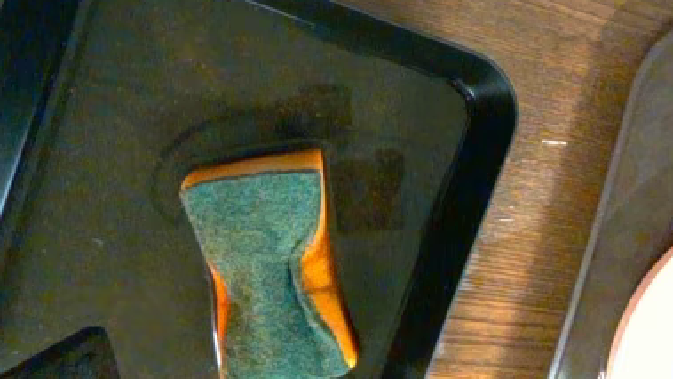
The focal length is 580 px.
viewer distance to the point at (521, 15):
25 centimeters
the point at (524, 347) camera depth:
27 centimeters
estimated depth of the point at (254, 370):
24 centimeters
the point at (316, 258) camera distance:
24 centimeters
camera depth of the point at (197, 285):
26 centimeters
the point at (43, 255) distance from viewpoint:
26 centimeters
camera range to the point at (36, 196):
25 centimeters
